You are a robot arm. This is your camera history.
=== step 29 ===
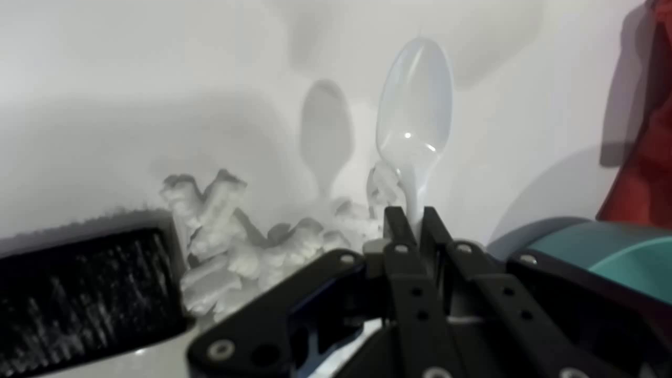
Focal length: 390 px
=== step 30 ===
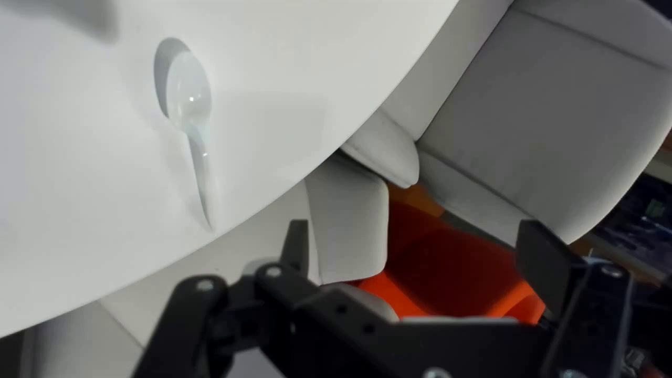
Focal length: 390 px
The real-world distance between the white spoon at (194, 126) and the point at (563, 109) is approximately 75.0 centimeters.
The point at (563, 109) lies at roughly 76.6 centimeters from the camera.
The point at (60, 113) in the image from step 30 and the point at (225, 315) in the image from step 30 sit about 18.0 centimeters from each other.
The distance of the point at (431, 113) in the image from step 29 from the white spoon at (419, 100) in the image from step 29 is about 0.8 centimeters.
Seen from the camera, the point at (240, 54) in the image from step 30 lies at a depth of 26.4 centimeters.
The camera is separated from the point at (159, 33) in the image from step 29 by 17.8 centimeters.
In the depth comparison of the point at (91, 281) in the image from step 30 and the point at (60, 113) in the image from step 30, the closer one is the point at (60, 113) in the image from step 30.
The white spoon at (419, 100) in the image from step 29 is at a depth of 15.9 centimeters.
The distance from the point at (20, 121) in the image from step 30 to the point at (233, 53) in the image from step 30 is 12.5 centimeters.
